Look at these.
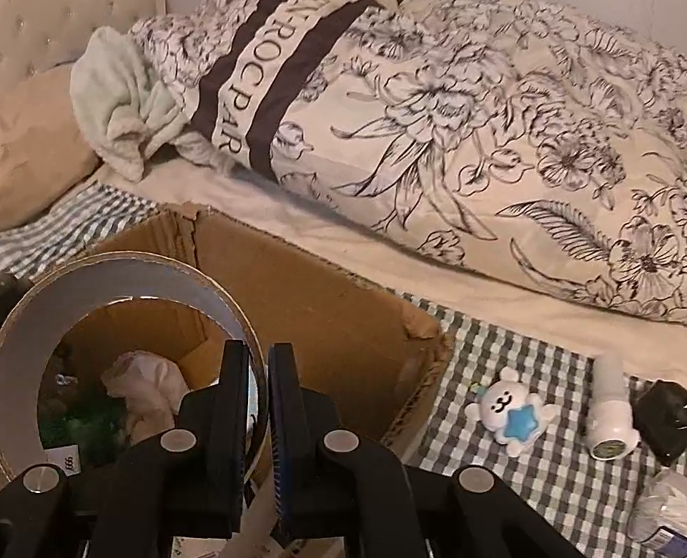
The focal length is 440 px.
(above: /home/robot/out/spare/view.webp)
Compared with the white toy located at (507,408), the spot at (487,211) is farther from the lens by 11.4 cm.
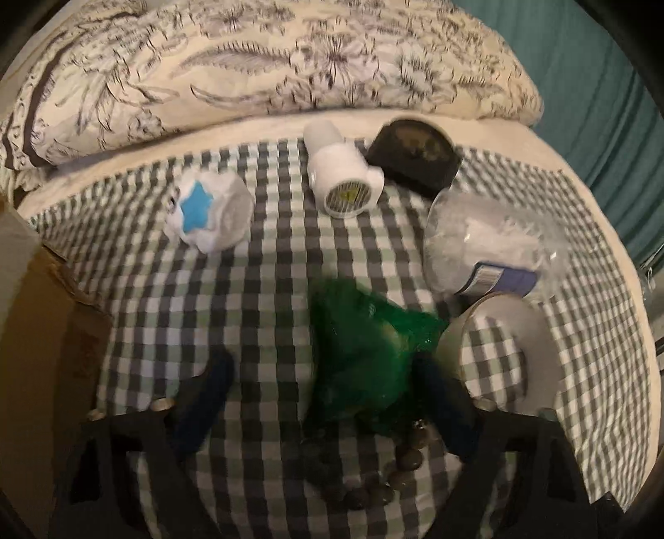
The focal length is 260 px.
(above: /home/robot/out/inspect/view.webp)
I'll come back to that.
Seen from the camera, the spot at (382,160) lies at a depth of 17.9 cm.
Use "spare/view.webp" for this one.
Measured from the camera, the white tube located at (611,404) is 32.0 cm away.
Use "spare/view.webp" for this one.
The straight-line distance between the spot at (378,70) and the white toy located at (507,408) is 36.8 cm.
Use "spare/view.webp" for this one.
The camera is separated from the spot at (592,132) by 43.1 cm.
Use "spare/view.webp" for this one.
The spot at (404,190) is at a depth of 45.5 cm.
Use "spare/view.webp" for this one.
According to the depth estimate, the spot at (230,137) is 51.2 cm from the camera.
